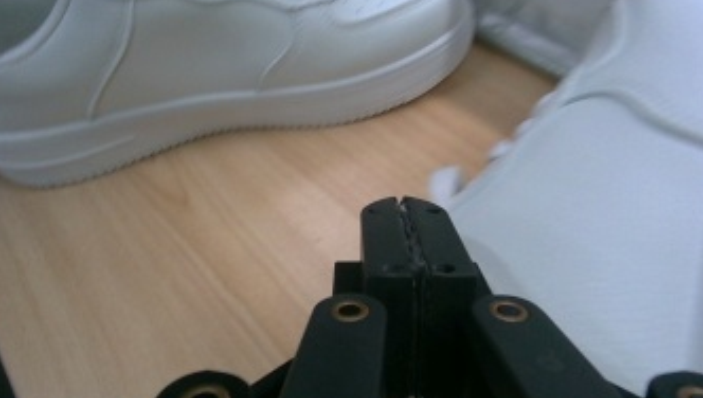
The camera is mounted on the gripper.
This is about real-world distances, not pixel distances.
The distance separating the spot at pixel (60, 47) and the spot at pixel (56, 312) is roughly twelve centimetres.
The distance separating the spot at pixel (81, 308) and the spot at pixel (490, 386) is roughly twenty centimetres.
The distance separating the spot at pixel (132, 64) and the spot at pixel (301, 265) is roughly twelve centimetres.
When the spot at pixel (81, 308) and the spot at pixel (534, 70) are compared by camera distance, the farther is the spot at pixel (534, 70).
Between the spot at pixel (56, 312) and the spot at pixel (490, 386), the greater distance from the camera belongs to the spot at pixel (56, 312).
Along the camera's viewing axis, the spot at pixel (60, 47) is twenty centimetres out.
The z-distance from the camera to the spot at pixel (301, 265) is twenty-one centimetres.
